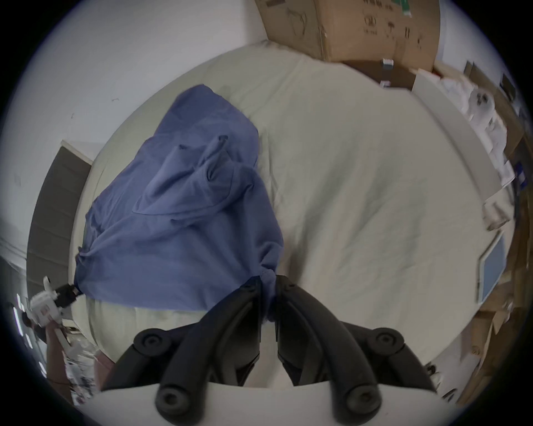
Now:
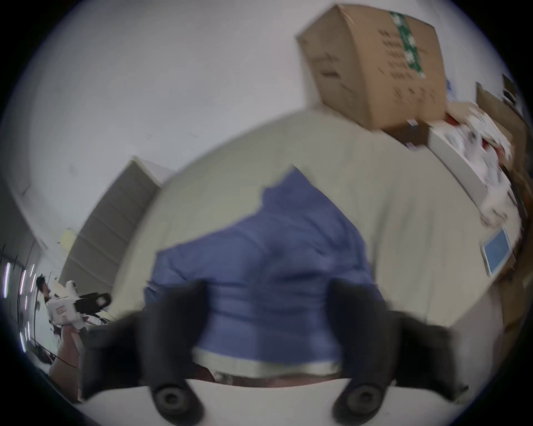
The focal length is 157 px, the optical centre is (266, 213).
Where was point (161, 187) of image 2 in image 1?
[91, 164]
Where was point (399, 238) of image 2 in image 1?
[355, 260]
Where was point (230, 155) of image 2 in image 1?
[145, 114]
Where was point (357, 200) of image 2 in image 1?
[275, 168]
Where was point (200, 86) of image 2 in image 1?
out of view
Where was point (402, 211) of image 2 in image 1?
[371, 196]
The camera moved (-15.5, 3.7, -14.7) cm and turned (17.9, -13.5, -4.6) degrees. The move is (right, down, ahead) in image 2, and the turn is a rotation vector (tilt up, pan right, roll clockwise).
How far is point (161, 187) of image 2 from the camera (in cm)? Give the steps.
Match in image 1: (91, 164)
Lens distortion: too large to triangulate
Depth by eye ≈ 118.0 cm
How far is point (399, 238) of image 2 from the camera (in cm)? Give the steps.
Match in image 1: (355, 260)
Lens distortion: too large to triangulate
Depth by eye ≈ 23.3 cm
